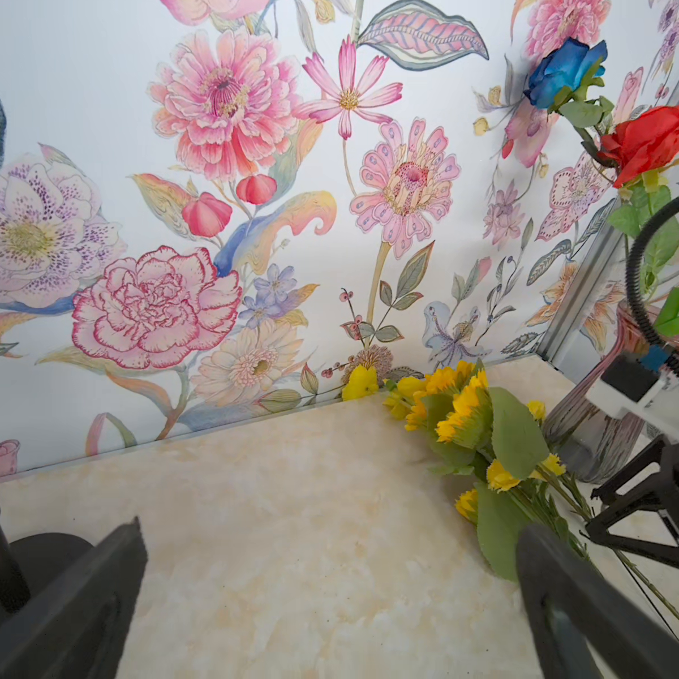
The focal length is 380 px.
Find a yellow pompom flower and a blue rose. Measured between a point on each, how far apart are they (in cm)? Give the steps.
Yellow pompom flower: at (467, 505), depth ≈ 41.4 cm
Blue rose: at (564, 67), depth ≈ 39.8 cm
Gap in the image plane ≈ 44.7 cm
Depth gap = 41.4 - 39.8 = 1.6 cm
Straight-line distance = sqrt(gap in the image plane^2 + depth gap^2) = sqrt(44.7^2 + 1.6^2) = 44.7 cm
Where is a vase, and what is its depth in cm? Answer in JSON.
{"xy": [591, 439], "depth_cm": 49.5}
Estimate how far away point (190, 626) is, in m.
0.306
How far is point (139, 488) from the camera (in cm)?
39.0
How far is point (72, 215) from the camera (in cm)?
30.9
